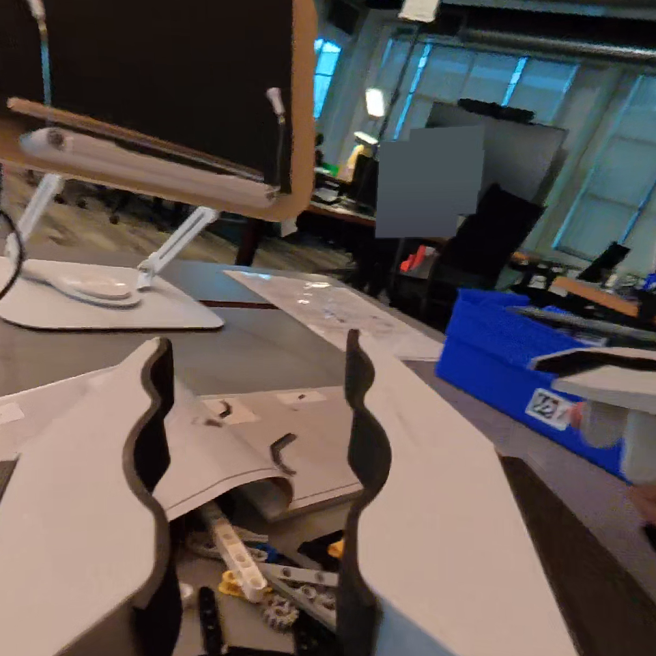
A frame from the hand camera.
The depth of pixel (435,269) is 106.0 inches.
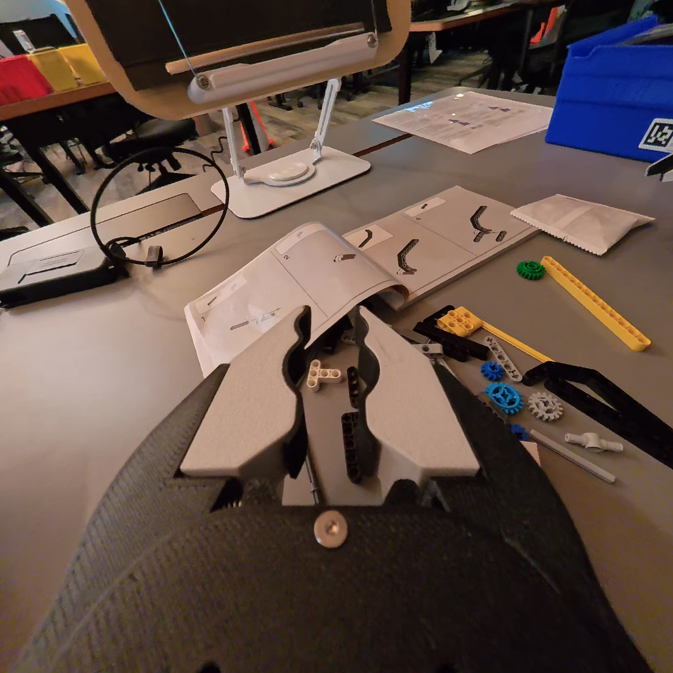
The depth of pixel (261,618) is 1.6 inches.
